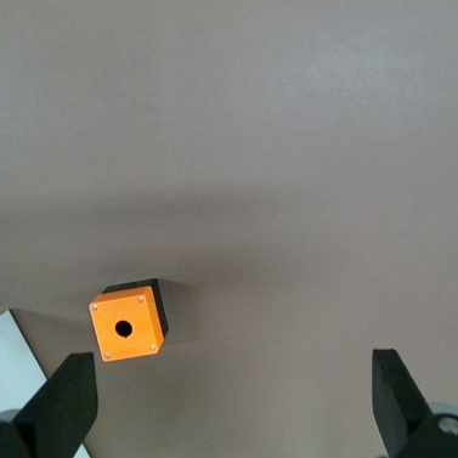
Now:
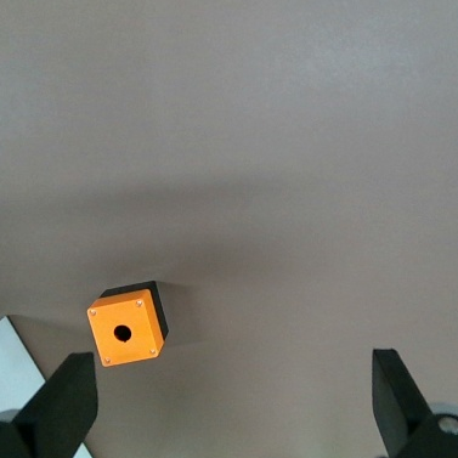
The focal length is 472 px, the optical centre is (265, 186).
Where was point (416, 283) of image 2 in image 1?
[414, 287]
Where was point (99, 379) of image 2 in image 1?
[98, 377]
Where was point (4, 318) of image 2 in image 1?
[6, 312]
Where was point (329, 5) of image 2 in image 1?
[335, 12]
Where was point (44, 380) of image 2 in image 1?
[44, 378]
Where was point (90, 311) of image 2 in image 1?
[92, 306]
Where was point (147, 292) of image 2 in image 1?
[149, 288]
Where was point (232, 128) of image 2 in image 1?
[237, 129]
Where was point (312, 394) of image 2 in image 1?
[310, 396]
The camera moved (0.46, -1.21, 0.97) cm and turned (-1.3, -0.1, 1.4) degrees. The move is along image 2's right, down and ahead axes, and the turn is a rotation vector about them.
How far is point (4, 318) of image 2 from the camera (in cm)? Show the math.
Match in image 1: (6, 312)
Lens distortion: small
Without the rotation = (6, 312) rotated by (1.3, 0.1, -1.4) degrees = (12, 307)
Shift in y = 307 − 318 = -11 px
Pixels from centre = 307 − 186 = 121 px
Depth = (focal length × move down − pixels from centre × move ahead) ÷ shift = (472 × (-1.21) − 121 × 0.97) ÷ (-11) = (-571.12 − 117.37) ÷ (-11) = -688.49 ÷ (-11) = 62.6 cm
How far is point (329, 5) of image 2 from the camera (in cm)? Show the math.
Match in image 1: (335, 12)
Lens distortion: small
Without the rotation = (335, 12) rotated by (1.3, 0.1, -1.4) degrees = (332, -2)
Shift in y = -2 − 5 = -7 px, too small to triangulate
Depth by eye ≈ 56.5 cm
